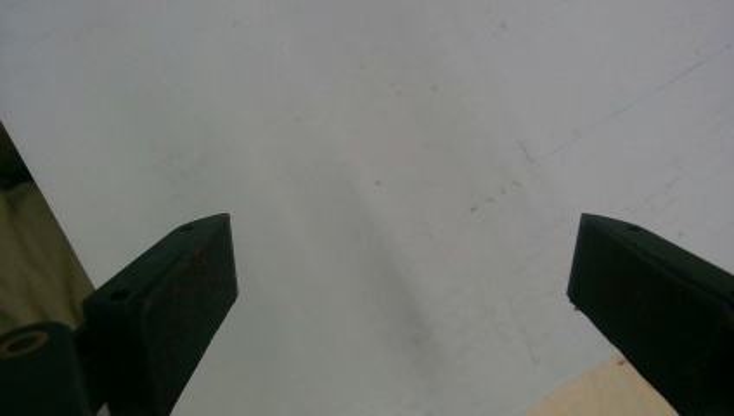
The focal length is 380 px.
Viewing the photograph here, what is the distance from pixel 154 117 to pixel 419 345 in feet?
0.65

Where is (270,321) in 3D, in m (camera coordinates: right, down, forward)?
(-0.053, 0.064, 0.210)

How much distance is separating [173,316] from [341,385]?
16.4 cm

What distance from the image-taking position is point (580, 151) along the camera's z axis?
0.22 m

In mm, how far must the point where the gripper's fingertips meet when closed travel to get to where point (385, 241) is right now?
103

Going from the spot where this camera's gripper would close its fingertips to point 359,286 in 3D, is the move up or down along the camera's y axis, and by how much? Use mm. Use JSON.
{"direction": "down", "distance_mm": 38}

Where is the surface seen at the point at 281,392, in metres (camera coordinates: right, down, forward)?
(-0.047, 0.103, 0.209)

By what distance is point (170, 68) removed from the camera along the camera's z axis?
21.2cm

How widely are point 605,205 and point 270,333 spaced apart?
0.21 m

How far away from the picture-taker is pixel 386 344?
212 mm

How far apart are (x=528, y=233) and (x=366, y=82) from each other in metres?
0.13

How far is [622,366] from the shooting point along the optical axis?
218mm

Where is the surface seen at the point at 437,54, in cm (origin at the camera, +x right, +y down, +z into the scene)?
(4.1, -9.0, 22.0)

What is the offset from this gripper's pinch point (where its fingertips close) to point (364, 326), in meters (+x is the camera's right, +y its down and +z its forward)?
(-0.010, 0.061, 0.100)

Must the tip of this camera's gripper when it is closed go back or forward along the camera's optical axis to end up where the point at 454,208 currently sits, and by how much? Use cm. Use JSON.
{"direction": "forward", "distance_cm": 10.5}

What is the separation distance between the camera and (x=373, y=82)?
218 mm

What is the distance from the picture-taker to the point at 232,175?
8.33 inches

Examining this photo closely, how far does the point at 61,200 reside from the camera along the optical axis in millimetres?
206

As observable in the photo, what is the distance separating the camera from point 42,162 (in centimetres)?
20.7

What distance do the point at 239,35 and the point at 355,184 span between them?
10.8cm

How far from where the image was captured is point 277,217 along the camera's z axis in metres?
0.21

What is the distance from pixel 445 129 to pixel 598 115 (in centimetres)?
9.3
